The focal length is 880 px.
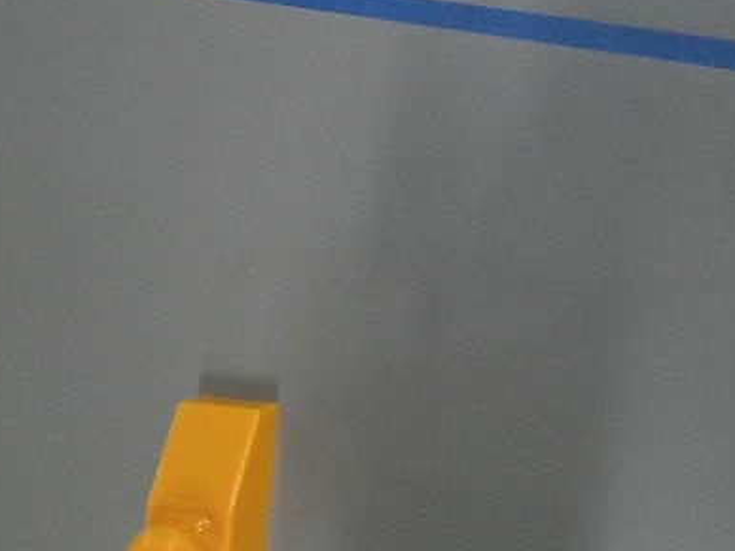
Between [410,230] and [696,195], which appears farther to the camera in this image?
[410,230]

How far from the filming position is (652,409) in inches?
11.79

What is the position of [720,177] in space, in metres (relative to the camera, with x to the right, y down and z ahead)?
(0.122, -0.034, 0.295)

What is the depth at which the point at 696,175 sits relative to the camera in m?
0.30

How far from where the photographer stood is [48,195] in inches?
14.00

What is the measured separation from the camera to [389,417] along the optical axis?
0.32 metres

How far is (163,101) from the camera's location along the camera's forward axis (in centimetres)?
34.4

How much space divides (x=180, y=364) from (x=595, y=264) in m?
0.16

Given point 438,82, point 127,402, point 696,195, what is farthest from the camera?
point 127,402

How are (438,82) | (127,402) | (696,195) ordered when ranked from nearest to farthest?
(696,195)
(438,82)
(127,402)

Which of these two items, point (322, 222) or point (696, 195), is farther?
point (322, 222)

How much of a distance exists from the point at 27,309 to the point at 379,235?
14.5 centimetres

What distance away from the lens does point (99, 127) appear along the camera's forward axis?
351mm

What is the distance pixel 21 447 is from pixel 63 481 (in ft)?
0.07

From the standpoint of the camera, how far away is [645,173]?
0.30m

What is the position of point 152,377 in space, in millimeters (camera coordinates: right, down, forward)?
(-82, 39, 344)

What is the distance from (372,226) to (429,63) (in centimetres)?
6.3

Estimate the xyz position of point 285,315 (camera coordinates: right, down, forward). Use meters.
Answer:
(-0.031, 0.015, 0.332)

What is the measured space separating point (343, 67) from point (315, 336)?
0.331 feet

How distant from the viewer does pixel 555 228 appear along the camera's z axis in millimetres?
308

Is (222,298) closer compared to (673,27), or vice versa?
(673,27)

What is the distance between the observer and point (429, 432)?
318 mm

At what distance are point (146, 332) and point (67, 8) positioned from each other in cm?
13.3
